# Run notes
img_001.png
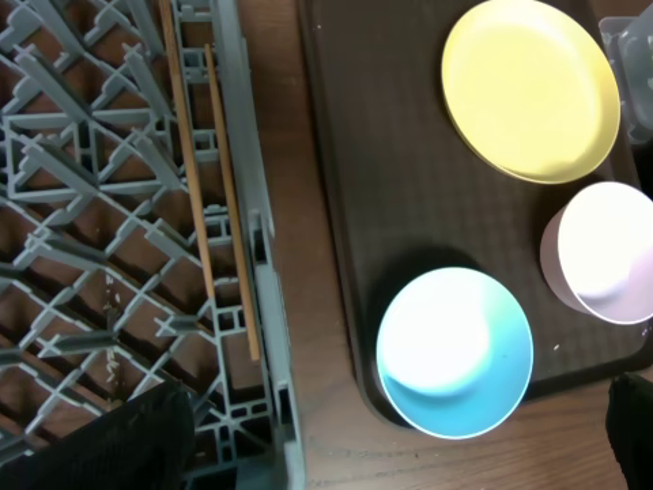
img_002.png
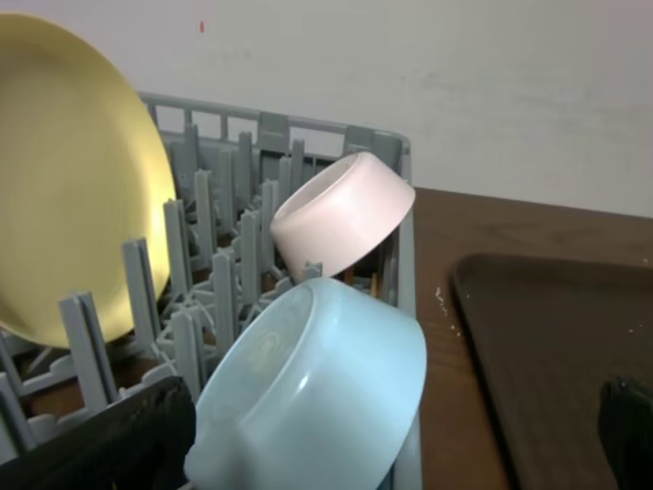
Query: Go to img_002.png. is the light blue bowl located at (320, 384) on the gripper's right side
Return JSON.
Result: {"estimate": false}
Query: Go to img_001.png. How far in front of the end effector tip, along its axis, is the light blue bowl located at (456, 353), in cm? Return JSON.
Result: {"estimate_cm": 21.4}
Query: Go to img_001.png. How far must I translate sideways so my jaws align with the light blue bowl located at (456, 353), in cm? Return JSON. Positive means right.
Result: {"right_cm": 5.2}
